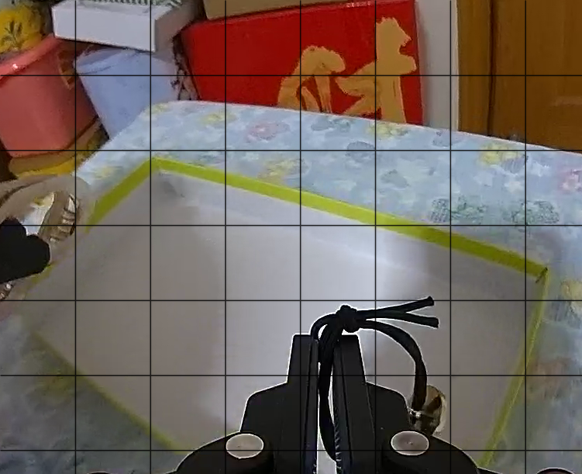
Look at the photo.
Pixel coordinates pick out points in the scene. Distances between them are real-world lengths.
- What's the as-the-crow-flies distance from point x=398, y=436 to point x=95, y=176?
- 0.391 m
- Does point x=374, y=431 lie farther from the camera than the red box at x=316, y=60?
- no
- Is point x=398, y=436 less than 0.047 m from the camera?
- no
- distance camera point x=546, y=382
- 0.194 m
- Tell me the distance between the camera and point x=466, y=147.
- 0.326 m
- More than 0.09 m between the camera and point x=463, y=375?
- yes
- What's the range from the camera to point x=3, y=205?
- 0.207 m
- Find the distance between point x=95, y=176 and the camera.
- 0.405 m
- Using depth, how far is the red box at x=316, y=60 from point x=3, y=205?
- 0.643 m
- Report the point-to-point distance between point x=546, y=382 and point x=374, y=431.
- 0.154 m
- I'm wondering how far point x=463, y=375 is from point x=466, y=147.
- 0.185 m
